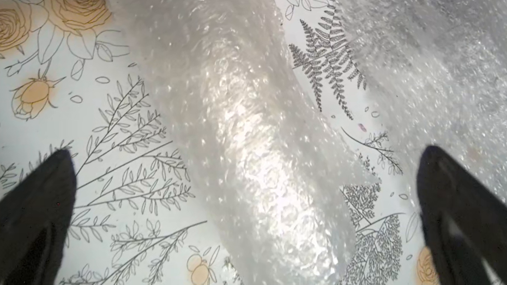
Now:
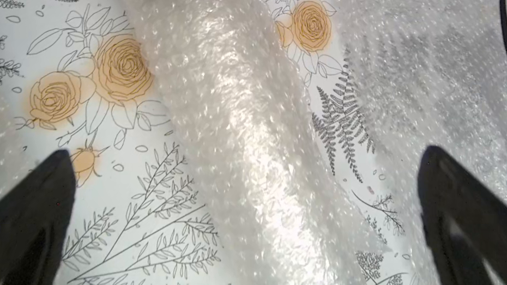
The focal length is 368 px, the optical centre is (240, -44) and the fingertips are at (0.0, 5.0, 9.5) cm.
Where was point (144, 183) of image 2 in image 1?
[106, 115]
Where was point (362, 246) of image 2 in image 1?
[351, 179]
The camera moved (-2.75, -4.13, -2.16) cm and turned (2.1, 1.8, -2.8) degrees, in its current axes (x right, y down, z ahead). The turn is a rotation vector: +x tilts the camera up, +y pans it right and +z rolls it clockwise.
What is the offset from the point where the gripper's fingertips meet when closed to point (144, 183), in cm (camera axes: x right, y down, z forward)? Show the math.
In image 1: (106, 115)
Lens distortion: small
Corrected for the turn = (106, 115) rotated by (-2.1, -1.8, 2.8) degrees = (82, 126)
Parallax in x = 82 - 144 = -62 px
Pixels from centre = 82 - 240 = -158 px
Depth = (focal length · move right - pixels from centre · move ahead) / parallax = (368 · (-2.75) - (-158) · (-2.16)) / (-62) = (-1012 - 341.28) / (-62) = -1353.28 / (-62) = 21.8 cm
Right of the camera ≈ -5.7 cm
Down from the camera ≈ 12.6 cm
Offset = (right, down, depth) - fingertips = (-5.7, 12.6, 21.8) - (0.0, 5.0, 9.5) = (-5.7, 7.6, 12.3) cm
Between the fingers? no
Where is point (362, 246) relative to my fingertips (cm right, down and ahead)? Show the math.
In image 1: (351, 179)
Lens distortion: small, but non-square pixels can throw off triangulation
Estimated depth ≈ 23.0 cm
Right of the camera ≈ 7.6 cm
Down from the camera ≈ 17.0 cm
Offset = (right, down, depth) - fingertips = (7.6, 17.0, 23.0) - (0.0, 5.0, 9.5) = (7.6, 12.0, 13.5) cm
Between the fingers? no
